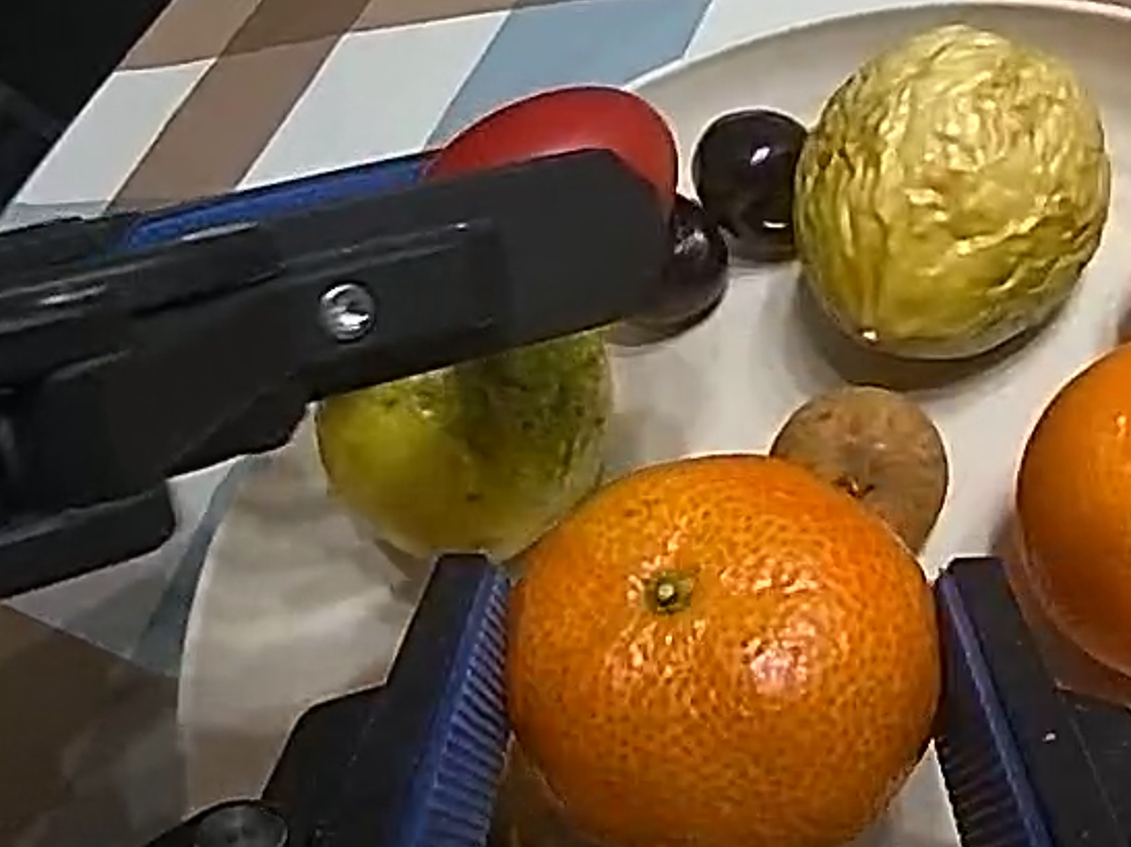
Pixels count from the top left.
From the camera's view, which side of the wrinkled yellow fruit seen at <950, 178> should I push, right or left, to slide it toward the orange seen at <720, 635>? Right.
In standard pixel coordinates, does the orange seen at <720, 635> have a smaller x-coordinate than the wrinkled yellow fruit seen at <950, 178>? Yes.
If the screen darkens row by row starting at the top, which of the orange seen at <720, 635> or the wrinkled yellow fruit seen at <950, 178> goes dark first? The wrinkled yellow fruit.
